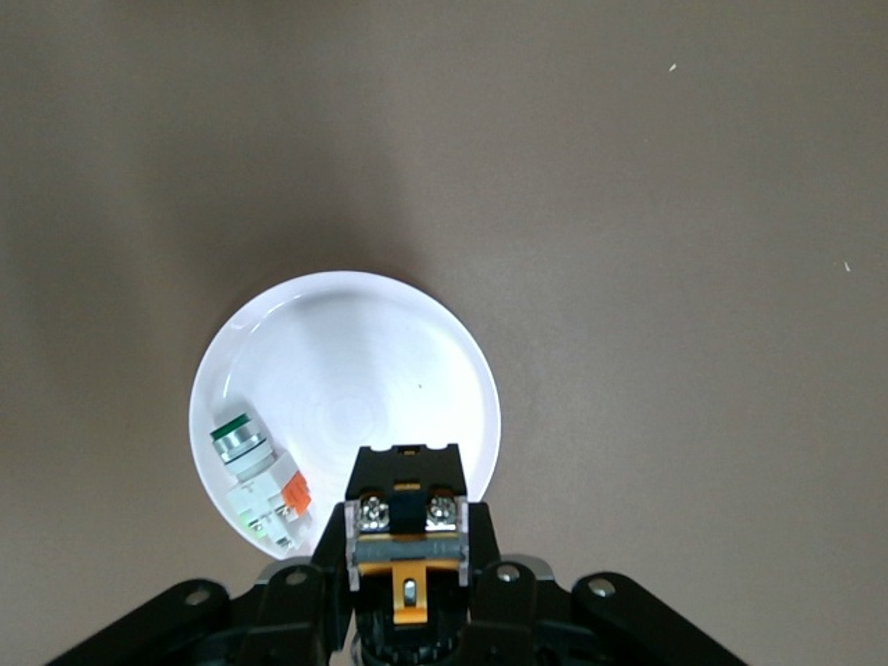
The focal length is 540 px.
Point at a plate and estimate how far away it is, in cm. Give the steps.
Pixel: (375, 361)
Edge pixels: (192, 450), (484, 359)
Span in the image = sqrt((484 - 192)^2 + (450 - 359)^2) = 306 px
Actual span: about 18.1 cm
Distance from the camera = focal length * actual span / span in the image = 540 * 18.1 / 306 = 31.9 cm
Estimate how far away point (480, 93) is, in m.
0.32
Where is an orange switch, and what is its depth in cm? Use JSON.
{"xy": [296, 493], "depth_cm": 31.7}
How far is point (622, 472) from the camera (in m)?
0.34
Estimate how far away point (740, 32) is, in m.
0.32
